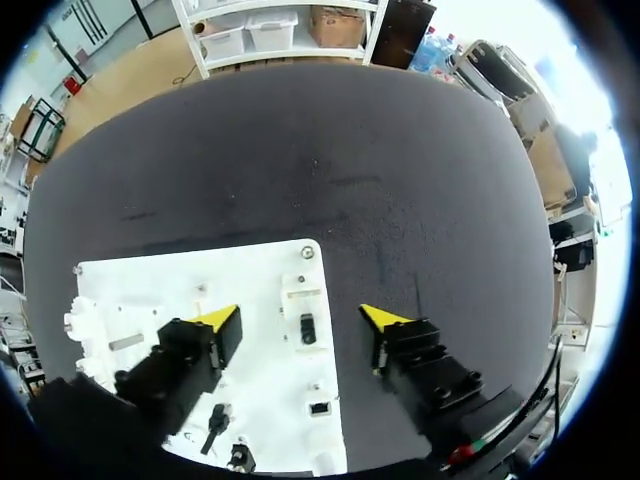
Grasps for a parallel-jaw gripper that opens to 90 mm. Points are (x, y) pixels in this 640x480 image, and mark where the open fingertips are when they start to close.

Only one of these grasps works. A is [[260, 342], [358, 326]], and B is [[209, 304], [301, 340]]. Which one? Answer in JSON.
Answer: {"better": "A", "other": "finger_hits_object"}

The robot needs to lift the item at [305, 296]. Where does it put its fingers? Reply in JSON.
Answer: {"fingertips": [[269, 318], [342, 308]]}

